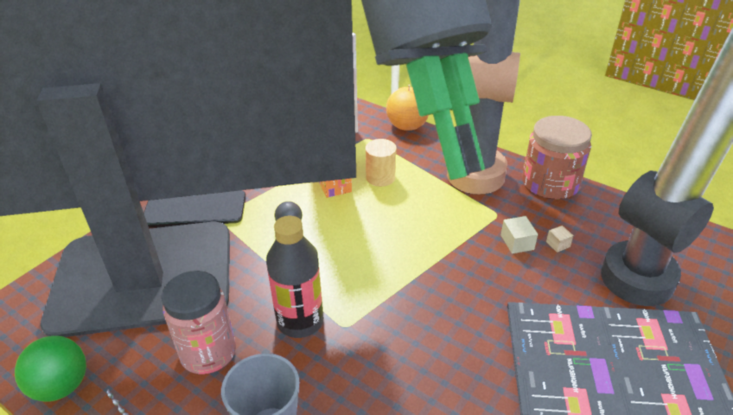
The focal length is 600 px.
1. how far the monitor at pixel [163, 130] from the jar at pixel [199, 322]
Roughly is fine.
21 cm.
2. Compare the depth of the jar at pixel [199, 322] and the phone at pixel [196, 209]; which is closer to the camera?
The jar.
3. Measure the straight-line distance from the phone at pixel [196, 209] to the surface at [387, 110]. Roughly is fine.
36 cm.
